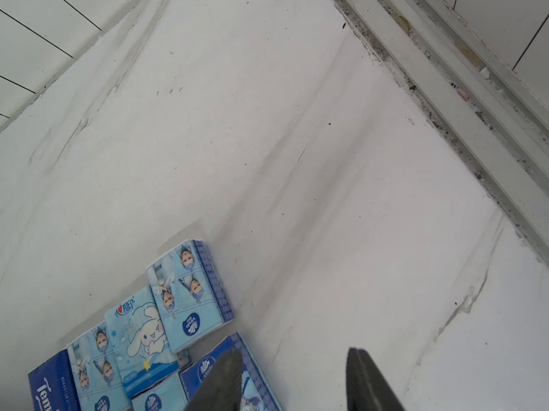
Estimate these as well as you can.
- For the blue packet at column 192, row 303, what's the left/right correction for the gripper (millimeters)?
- About 84 millimeters to the left, I think.
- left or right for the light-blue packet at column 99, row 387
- Left, no doubt.
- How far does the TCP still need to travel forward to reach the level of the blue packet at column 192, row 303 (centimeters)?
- 12 centimeters ahead.
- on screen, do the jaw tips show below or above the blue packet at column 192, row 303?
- In the image, the jaw tips are below the blue packet at column 192, row 303.
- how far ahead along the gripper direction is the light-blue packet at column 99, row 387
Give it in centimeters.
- That'd be 10 centimeters.
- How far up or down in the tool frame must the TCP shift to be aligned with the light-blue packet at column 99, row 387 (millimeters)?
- Move 163 millimeters down.
